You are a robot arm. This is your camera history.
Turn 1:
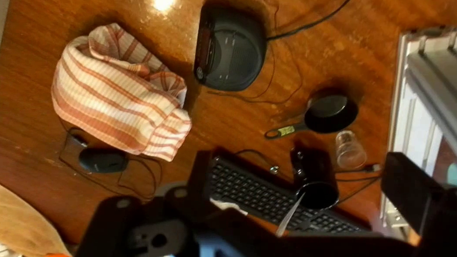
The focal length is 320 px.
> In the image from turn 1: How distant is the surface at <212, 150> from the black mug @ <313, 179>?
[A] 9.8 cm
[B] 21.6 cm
[B] 21.6 cm
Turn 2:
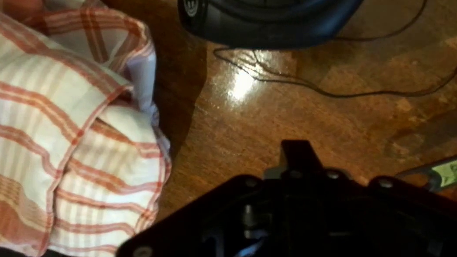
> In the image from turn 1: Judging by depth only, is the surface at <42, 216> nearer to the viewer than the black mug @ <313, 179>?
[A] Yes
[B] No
[B] No
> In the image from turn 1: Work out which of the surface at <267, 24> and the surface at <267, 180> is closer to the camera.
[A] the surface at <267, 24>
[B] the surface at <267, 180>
[A] the surface at <267, 24>
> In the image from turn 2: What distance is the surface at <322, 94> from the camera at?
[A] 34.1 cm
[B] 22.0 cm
[B] 22.0 cm
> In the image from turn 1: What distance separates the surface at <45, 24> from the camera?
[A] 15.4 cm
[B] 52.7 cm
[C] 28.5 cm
[B] 52.7 cm
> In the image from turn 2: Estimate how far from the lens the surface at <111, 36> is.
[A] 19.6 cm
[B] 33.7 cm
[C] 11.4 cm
[A] 19.6 cm
